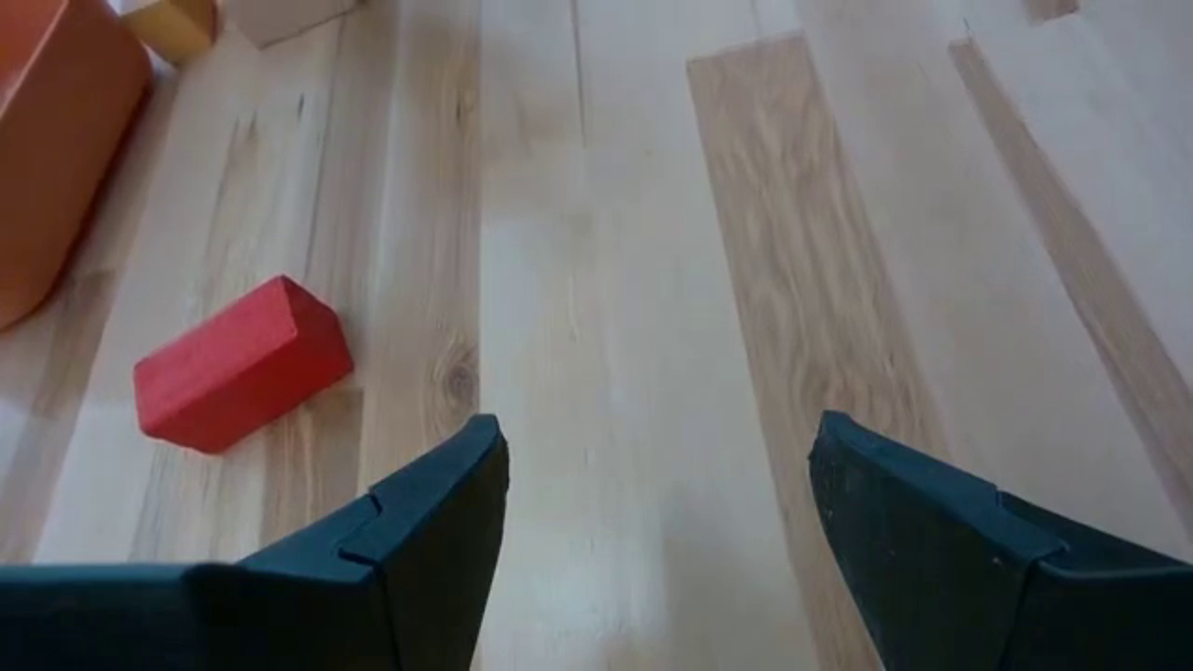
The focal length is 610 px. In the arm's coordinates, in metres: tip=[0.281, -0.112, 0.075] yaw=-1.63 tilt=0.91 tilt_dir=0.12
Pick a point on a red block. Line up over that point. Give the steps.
Red block: at (250, 364)
Spot straight below the gripper: (693, 534)
Gap right in the picture ≈ -0.136 m
Gap up in the picture ≈ 0.054 m
Picture right, in the arm's axes = (cos(yaw), sin(yaw)) = (cos(-1.63), sin(-1.63)) = (-0.059, -0.998)
Picture up, in the arm's axes = (-sin(yaw), cos(yaw)) = (0.998, -0.059)
Move = gap right × picture right + gap up × picture up = -0.136 × (-0.059, -0.998) + 0.054 × (0.998, -0.059) = (0.062, 0.133) m
Goal = tip + move = (0.281, -0.112) + (0.062, 0.133) = (0.343, 0.021) m
Distance to move = √(0.062² + 0.133²) = 0.147 m
Lined up already (within 0.02 m)? 0.147 ≥ 0.02, so no
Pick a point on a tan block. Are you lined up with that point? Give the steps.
Tan block: at (159, 28)
Spot straight below the gripper: (693, 534)
Gap right in the picture ≈ -0.260 m
Gap up in the picture ≈ 0.267 m
Picture right, in the arm's axes = (cos(yaw), sin(yaw)) = (cos(-1.63), sin(-1.63)) = (-0.059, -0.998)
Picture up, in the arm's axes = (-sin(yaw), cos(yaw)) = (0.998, -0.059)
Move = gap right × picture right + gap up × picture up = -0.260 × (-0.059, -0.998) + 0.267 × (0.998, -0.059) = (0.282, 0.244) m
Goal = tip + move = (0.281, -0.112) + (0.282, 0.244) = (0.563, 0.132) m
Distance to move = √(0.282² + 0.244²) = 0.373 m
Lined up (within 0.02 m)? 0.373 ≥ 0.02, so no
